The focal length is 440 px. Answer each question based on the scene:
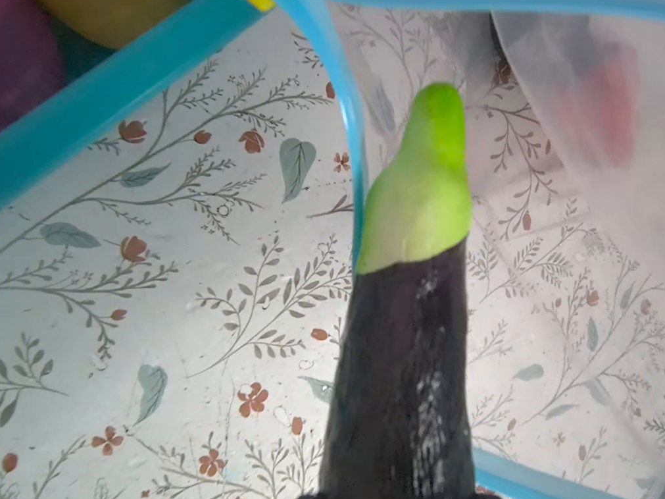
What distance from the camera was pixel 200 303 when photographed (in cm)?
24.2

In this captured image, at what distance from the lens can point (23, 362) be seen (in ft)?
0.738

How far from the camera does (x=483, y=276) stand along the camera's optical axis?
0.281 meters

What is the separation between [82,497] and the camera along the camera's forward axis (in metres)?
0.230

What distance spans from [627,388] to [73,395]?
36.5 centimetres

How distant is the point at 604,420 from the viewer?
12.10 inches

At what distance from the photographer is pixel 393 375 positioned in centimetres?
8.0

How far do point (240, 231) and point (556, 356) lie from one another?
23.0cm

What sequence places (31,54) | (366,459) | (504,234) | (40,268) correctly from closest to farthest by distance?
1. (366,459)
2. (31,54)
3. (40,268)
4. (504,234)

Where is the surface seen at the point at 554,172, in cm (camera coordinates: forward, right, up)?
(29.5, 15.8, 5.1)

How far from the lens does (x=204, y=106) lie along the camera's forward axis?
24.2 cm

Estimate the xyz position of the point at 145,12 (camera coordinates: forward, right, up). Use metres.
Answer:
(0.199, -0.074, 0.091)

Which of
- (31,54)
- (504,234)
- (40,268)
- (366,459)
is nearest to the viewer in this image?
(366,459)

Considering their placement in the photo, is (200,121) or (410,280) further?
(200,121)

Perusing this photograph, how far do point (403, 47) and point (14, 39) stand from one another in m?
0.182

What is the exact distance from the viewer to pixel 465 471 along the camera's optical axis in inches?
3.03

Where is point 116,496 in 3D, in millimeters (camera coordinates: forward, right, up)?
(233, -104, -115)

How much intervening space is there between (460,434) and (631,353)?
1.050 ft

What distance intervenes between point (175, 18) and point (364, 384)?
114mm

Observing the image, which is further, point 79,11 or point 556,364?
point 556,364

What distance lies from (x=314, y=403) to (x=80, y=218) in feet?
0.480

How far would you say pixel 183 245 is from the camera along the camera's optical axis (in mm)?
240

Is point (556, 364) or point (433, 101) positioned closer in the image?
point (433, 101)
